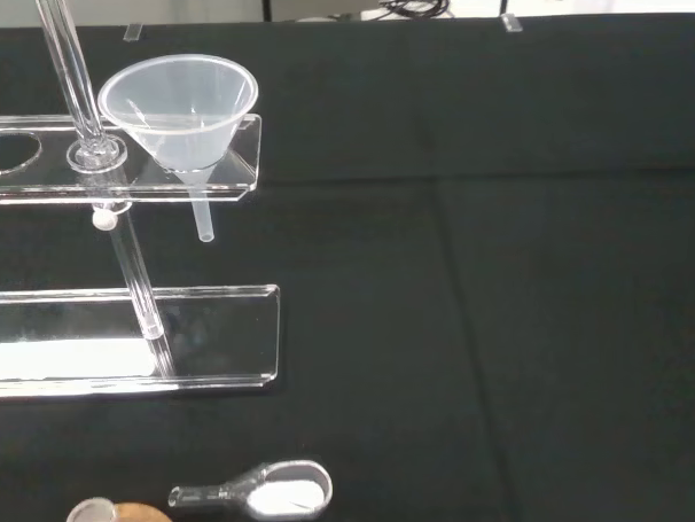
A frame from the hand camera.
Input: depth of pixel [43, 216]
Output: 66.1 cm from the camera.
Input: Tell me the distance between the camera and the funnel near [179, 106].
Output: I'd estimate 43.4 cm.
Input: Find the distance between pixel [16, 339] and the camera.
Output: About 55.9 cm from the camera.
Input: For this image, determine the depth of pixel [490, 65].
Output: 86.7 cm from the camera.
Input: How far does pixel [176, 103] lie from the point of view of this shot?
Output: Depth: 43.4 cm.
